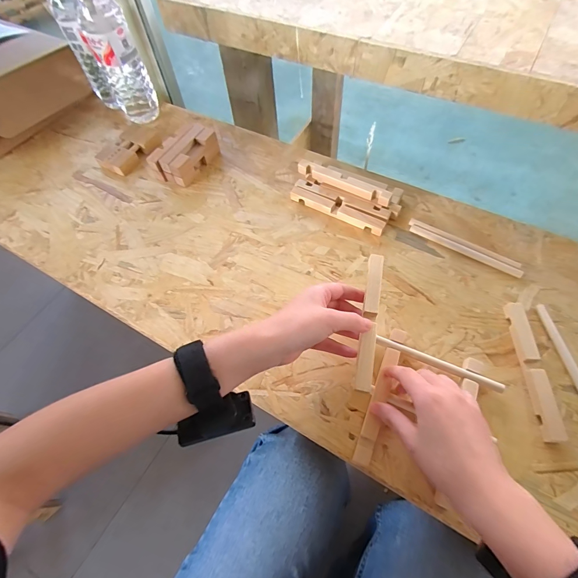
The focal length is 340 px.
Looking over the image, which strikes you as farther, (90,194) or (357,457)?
(90,194)

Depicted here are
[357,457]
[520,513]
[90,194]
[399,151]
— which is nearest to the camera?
[520,513]

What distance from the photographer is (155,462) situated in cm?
82.0

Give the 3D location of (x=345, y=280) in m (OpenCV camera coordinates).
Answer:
(0.075, -0.011, 0.445)

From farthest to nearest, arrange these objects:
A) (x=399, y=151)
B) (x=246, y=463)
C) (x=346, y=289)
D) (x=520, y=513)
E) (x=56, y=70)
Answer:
(x=399, y=151), (x=56, y=70), (x=246, y=463), (x=346, y=289), (x=520, y=513)

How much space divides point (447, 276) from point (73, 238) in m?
0.545

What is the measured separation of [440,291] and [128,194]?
1.640 ft

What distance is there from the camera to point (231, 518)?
0.402 metres

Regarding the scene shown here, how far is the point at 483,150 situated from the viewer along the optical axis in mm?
1479

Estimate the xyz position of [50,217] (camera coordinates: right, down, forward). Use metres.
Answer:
(-0.384, -0.116, 0.544)

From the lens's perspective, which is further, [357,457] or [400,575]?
[400,575]

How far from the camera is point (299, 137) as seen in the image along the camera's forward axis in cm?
125.1

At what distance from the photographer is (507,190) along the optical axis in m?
1.347

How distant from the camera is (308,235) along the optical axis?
0.487 meters

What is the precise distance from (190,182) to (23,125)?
35.7 cm

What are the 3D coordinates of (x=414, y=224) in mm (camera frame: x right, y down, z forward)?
(178, -92, 477)

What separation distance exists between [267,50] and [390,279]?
0.467 meters

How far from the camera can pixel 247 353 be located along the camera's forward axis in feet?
0.942

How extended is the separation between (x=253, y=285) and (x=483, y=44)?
47.7 cm

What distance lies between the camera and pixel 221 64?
747 millimetres

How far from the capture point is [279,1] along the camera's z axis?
590 millimetres

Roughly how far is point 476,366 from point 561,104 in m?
0.363
